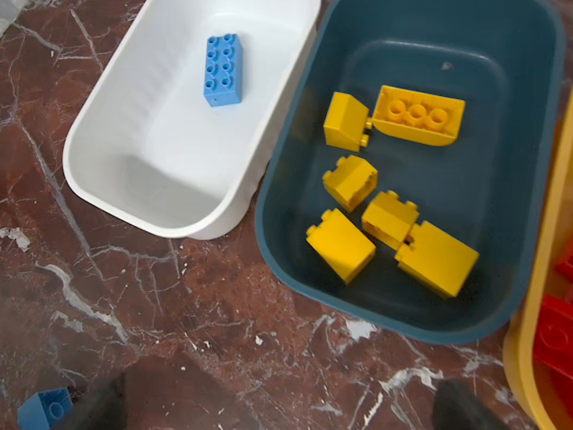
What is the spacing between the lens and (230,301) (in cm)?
30.4

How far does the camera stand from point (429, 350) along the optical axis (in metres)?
0.269

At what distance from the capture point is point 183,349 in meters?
0.301

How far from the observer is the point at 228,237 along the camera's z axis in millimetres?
318

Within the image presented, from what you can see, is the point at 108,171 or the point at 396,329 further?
the point at 108,171

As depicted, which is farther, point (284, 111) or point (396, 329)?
point (284, 111)

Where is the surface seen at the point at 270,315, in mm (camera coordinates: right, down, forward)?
(-13, 73, 295)

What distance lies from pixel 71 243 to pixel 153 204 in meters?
0.090

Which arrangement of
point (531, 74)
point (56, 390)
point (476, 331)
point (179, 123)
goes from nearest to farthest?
point (476, 331) < point (531, 74) < point (56, 390) < point (179, 123)

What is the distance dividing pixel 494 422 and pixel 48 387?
35.3cm

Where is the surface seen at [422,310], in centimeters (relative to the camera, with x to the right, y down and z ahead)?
(9.6, 6.3, 27.0)

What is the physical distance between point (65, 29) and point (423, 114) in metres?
0.431

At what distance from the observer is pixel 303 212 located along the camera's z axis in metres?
0.306

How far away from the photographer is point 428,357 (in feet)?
0.878

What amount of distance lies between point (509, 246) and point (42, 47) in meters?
0.525

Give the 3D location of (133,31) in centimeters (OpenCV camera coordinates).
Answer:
(-13.9, -15.6, 31.5)

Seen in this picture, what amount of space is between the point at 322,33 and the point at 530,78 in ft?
0.507

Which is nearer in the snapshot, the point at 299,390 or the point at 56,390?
the point at 299,390

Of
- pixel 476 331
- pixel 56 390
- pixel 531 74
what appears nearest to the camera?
pixel 476 331

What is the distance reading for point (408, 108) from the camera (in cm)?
30.4

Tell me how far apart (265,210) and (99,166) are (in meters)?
0.173

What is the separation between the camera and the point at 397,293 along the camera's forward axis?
0.910 feet

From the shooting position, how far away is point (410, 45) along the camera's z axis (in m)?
0.325
